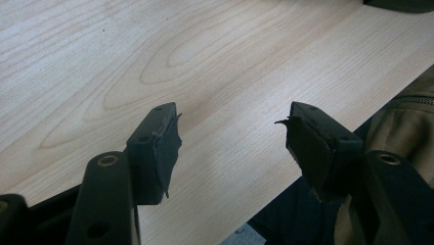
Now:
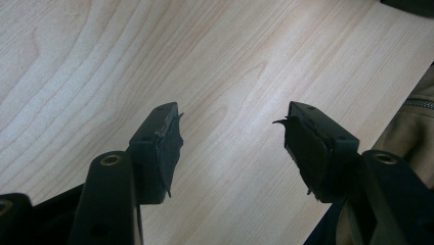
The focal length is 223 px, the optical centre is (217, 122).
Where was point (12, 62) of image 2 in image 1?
out of view
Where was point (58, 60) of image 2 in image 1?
out of view
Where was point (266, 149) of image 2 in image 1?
[309, 51]
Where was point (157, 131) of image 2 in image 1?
on the gripper
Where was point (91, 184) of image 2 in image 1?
on the gripper
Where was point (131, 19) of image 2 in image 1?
out of view
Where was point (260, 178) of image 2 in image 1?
[297, 76]
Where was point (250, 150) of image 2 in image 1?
[294, 46]
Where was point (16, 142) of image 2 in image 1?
out of view
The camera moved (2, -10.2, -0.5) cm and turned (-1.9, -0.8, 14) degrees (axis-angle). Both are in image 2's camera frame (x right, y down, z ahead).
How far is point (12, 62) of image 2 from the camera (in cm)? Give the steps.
Match in image 1: out of view, so can't triangulate
Depth by eye ≈ 14.5 cm
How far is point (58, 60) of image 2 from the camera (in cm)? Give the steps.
Match in image 1: out of view, so can't triangulate
Depth by eye ≈ 15.0 cm
